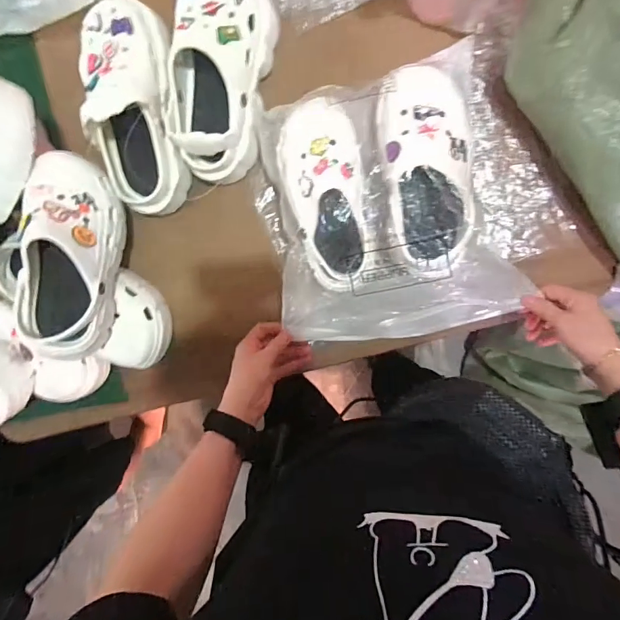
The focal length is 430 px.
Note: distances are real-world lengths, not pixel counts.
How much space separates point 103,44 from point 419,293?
491 millimetres

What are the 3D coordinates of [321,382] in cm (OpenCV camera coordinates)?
(3.2, 20.6, 122.6)

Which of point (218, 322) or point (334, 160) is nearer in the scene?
point (334, 160)

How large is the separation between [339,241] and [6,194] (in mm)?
387

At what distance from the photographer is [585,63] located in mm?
442

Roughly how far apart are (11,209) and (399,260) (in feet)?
1.514

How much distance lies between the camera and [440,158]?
0.477 meters

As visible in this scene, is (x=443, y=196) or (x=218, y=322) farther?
(x=218, y=322)

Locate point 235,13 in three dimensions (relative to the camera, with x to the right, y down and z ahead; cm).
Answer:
(-8.7, -34.8, 50.1)

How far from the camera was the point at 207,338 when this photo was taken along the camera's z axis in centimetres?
65.7

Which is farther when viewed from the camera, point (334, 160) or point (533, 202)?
point (533, 202)

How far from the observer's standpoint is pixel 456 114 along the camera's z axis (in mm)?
493

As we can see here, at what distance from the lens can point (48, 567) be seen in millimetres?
759

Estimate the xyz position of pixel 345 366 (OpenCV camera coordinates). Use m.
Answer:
(0.104, 0.165, 1.252)

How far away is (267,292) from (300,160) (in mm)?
202

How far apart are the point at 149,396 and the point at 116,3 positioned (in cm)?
53.0

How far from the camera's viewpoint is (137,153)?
55.0cm

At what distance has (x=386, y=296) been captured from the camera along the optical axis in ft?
1.752

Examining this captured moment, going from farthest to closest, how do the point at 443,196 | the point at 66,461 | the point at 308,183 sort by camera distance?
the point at 66,461 > the point at 308,183 > the point at 443,196

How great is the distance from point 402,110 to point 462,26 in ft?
0.502

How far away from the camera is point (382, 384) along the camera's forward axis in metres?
1.020

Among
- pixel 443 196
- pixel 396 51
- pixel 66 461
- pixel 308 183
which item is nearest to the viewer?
pixel 443 196

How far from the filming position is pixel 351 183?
1.669 ft
